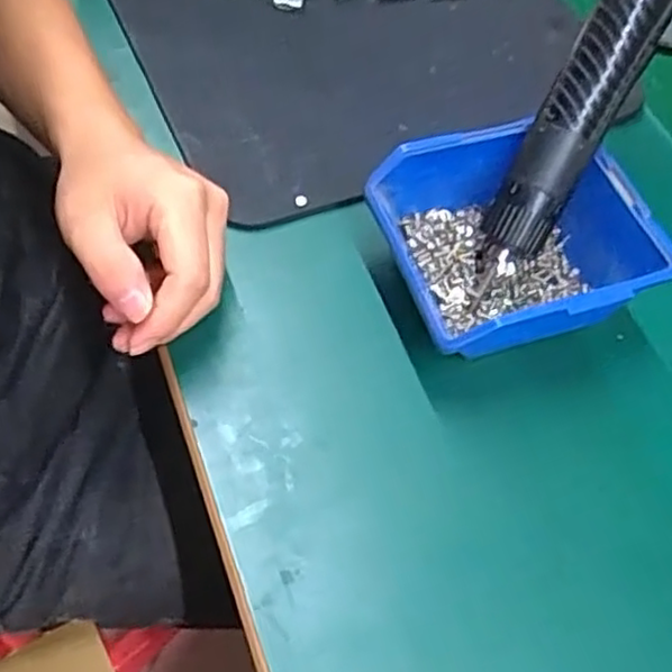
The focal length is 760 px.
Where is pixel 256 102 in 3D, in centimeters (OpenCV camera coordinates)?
(-5.0, -14.7, 47.8)

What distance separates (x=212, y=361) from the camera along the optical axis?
1.262 ft

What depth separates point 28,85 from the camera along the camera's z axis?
39.6 cm

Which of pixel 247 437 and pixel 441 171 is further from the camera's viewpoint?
pixel 441 171

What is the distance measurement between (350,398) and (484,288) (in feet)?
0.314

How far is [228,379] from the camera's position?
1.253 feet

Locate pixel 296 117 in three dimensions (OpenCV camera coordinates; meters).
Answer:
(-0.025, -0.137, 0.474)

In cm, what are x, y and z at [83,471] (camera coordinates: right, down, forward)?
(-15.9, 8.5, 47.1)

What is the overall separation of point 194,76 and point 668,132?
0.305 meters

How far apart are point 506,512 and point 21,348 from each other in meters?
0.292

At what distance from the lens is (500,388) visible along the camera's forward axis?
1.303 ft

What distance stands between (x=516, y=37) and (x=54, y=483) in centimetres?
42.9

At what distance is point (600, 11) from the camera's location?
0.378 meters

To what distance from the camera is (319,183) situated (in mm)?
440

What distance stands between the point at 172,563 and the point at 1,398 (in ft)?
0.481

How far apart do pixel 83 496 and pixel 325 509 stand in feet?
0.624

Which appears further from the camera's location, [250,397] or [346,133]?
[346,133]

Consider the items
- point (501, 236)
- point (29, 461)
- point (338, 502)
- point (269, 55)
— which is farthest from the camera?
point (269, 55)

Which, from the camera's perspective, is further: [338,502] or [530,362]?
[530,362]

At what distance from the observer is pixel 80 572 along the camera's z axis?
466 mm

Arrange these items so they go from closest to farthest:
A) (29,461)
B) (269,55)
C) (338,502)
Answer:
(338,502) < (29,461) < (269,55)

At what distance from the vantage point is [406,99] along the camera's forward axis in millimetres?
486

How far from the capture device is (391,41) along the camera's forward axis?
1.707 ft
